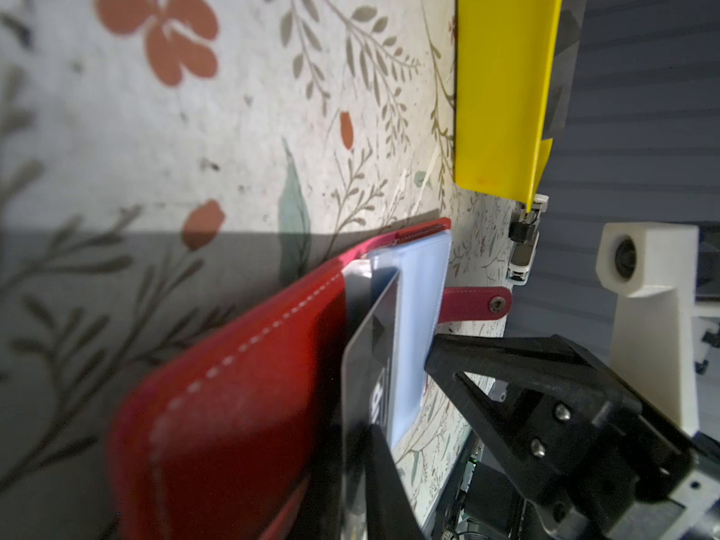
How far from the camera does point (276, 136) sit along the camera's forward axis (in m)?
0.066

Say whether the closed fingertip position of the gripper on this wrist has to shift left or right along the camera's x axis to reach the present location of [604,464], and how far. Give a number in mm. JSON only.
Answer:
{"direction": "right", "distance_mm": 110}

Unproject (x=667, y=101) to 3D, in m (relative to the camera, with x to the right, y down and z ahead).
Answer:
(0.515, -0.265, 0.521)

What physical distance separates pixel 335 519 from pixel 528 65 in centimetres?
15.8

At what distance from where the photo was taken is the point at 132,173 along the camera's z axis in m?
0.045

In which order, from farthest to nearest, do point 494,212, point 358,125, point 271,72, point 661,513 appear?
point 494,212, point 661,513, point 358,125, point 271,72

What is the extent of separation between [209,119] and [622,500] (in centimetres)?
18.4

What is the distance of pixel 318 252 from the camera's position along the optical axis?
0.085 meters

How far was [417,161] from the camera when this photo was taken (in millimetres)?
129

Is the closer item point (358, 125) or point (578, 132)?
point (358, 125)

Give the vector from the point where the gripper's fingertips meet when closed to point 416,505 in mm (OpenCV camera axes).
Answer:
(48, 128, 151)

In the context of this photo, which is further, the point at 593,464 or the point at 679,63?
the point at 679,63

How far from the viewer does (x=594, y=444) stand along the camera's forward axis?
13.4 cm

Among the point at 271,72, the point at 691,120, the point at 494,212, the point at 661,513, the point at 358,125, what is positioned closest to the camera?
the point at 271,72

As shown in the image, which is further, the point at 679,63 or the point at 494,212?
the point at 679,63

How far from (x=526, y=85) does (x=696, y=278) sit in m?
0.102

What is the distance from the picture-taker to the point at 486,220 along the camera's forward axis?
0.280 m

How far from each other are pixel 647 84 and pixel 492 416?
2.225 feet

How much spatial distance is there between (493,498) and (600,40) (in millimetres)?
734

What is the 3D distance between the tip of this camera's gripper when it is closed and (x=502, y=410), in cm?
11.1

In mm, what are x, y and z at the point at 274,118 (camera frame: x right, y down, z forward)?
(-18, -30, 64)

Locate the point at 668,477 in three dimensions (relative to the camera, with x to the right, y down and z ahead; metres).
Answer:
(0.115, 0.072, 0.115)

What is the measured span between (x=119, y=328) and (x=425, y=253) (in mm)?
100

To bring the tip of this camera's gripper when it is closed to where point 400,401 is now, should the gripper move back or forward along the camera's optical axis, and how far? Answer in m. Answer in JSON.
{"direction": "forward", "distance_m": 0.039}

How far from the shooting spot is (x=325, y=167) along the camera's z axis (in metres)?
0.081

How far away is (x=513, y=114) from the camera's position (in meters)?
0.136

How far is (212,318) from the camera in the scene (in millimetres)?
60
